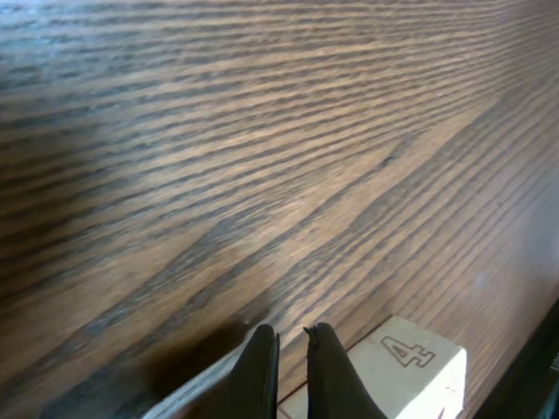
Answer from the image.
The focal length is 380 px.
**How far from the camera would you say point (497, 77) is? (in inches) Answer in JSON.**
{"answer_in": 6.5}

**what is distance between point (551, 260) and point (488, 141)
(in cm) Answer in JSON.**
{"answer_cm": 17.8}

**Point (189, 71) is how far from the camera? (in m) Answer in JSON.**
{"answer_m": 0.077}

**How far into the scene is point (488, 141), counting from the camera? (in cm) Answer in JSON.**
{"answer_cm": 17.2}

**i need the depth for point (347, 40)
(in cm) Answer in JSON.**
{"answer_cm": 10.3}

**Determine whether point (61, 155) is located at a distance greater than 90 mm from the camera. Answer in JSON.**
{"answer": false}

